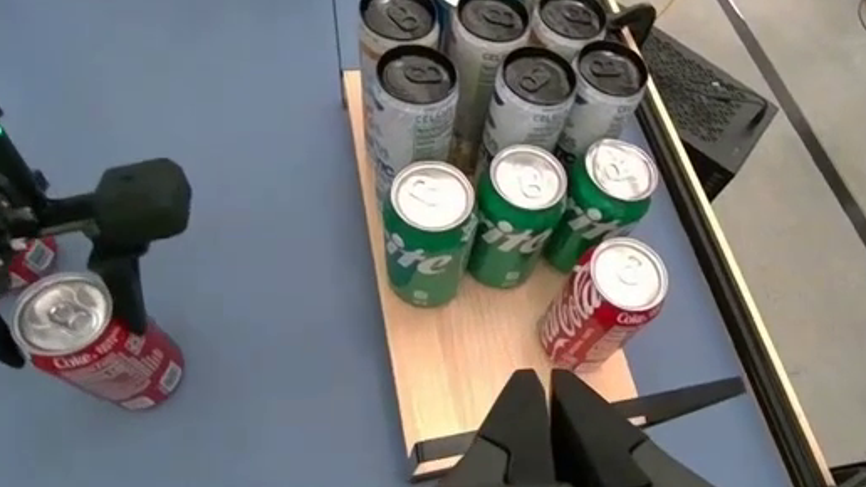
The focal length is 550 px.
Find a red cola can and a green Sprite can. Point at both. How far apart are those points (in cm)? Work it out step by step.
Red cola can: at (119, 365), depth ~ 35.3 cm
Green Sprite can: at (522, 180), depth ~ 38.2 cm
Difference in the image plane ~ 29.3 cm
Depth difference = 38.2 - 35.3 = 2.9 cm
Straight-line distance = sqrt(difference in the image plane**2 + depth difference**2) = sqrt(29.3**2 + 2.9**2) = 29.4 cm
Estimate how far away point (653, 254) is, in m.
0.38
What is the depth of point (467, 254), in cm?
41.3
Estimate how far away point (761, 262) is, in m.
1.63
